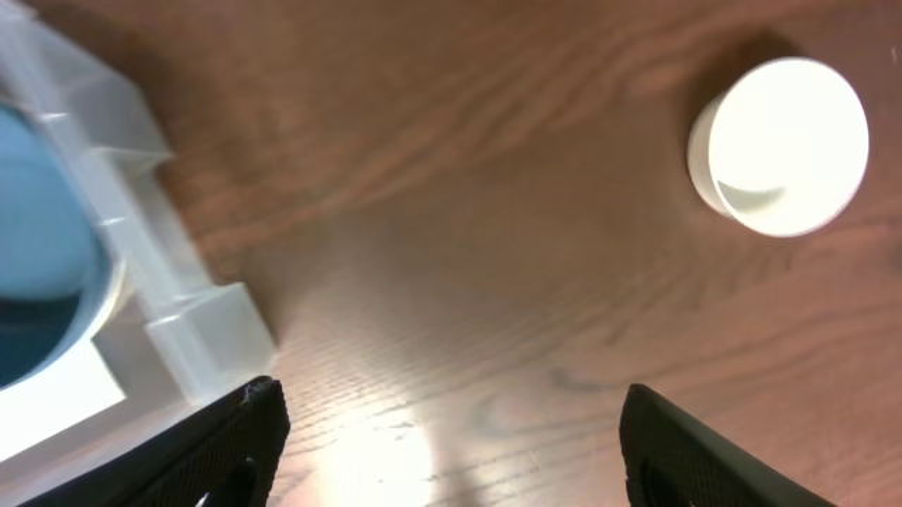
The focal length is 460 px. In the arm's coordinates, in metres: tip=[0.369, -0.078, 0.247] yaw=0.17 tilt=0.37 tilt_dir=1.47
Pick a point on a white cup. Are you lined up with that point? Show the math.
White cup: pixel (778, 145)
Going straight down, the gripper lands at: (414, 271)
Offset right in the image ≈ 0.292 m
Offset up in the image ≈ 0.101 m
Image right, in the arm's axes = (cos(yaw), sin(yaw)) = (cos(0.17), sin(0.17)) = (0.986, 0.169)
Image up, in the arm's axes = (-sin(yaw), cos(yaw)) = (-0.169, 0.986)
Move = offset right × image right + offset up × image up = 0.292 × (0.986, 0.169) + 0.101 × (-0.169, 0.986) = (0.271, 0.149) m
Goal = tip + move = (0.369, -0.078) + (0.271, 0.149) = (0.640, 0.071) m
Distance to move = √(0.271² + 0.149²) = 0.309 m
Lined up (within 0.02 m)? 0.309 ≥ 0.02, so no
